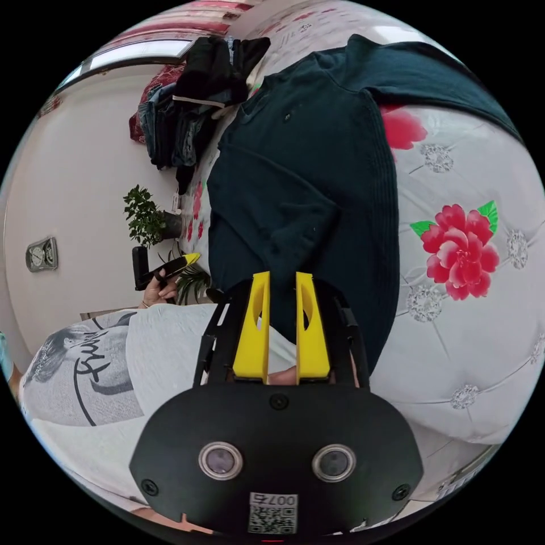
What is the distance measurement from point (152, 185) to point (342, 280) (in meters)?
1.46

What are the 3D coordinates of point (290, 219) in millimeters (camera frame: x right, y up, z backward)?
(22, 74, -195)

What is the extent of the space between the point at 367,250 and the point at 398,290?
1.78 inches

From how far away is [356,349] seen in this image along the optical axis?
0.06m

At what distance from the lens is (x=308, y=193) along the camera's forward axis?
0.548 feet

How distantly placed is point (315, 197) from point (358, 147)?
73 mm

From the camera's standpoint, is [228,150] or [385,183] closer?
[385,183]

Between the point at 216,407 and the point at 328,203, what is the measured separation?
17.8cm

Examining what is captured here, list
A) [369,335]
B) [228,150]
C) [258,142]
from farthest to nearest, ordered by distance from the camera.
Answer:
1. [228,150]
2. [258,142]
3. [369,335]

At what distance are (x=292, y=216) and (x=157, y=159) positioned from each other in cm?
73.2

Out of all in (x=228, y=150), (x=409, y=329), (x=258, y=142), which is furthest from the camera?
(x=228, y=150)

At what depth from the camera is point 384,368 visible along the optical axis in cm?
11.4

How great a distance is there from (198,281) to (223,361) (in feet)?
4.41

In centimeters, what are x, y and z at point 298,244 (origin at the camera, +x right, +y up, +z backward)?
(3.0, 3.9, -18.1)

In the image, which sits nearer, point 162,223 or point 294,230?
point 294,230

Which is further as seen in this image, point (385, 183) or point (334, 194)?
point (334, 194)

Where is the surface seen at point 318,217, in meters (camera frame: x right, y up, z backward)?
(0.048, 0.064, -0.159)

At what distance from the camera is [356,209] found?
129mm

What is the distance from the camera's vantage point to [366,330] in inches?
5.07

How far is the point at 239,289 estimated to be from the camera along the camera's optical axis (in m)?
0.10

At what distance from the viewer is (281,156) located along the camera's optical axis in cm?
19.4

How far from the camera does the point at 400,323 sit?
0.349ft

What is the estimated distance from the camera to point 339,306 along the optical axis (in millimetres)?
86
